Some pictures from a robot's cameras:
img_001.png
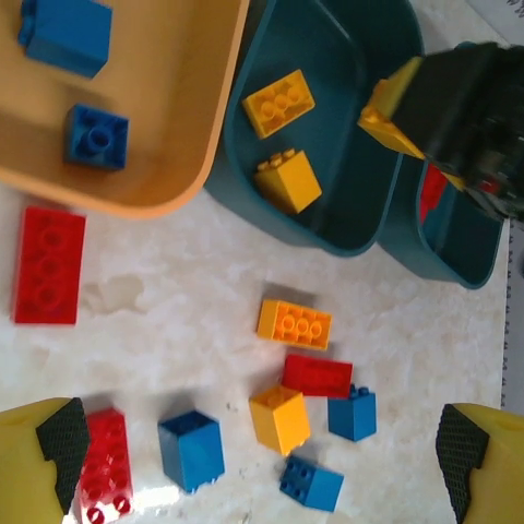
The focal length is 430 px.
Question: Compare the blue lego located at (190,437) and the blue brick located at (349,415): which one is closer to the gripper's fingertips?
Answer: The blue lego.

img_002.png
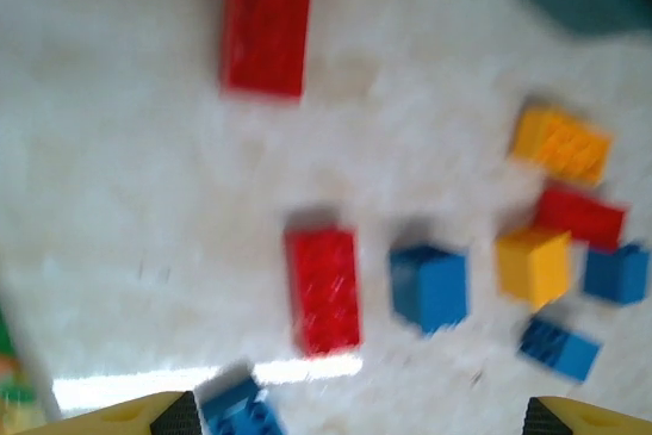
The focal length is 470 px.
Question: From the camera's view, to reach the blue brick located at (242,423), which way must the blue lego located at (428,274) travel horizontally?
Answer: Left.

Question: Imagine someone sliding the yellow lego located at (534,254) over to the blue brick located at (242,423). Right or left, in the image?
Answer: Left.

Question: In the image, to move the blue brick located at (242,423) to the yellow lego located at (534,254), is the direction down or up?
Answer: Up.

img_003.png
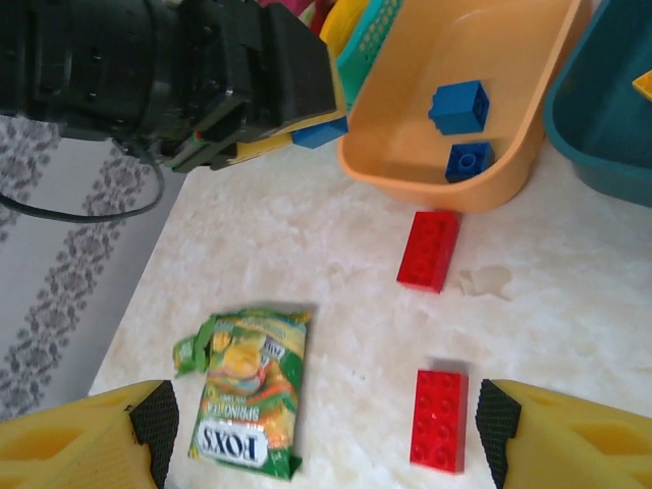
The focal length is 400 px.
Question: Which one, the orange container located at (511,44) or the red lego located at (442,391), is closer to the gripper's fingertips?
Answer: The red lego.

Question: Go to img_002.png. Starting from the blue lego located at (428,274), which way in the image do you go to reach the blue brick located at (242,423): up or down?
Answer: Down.

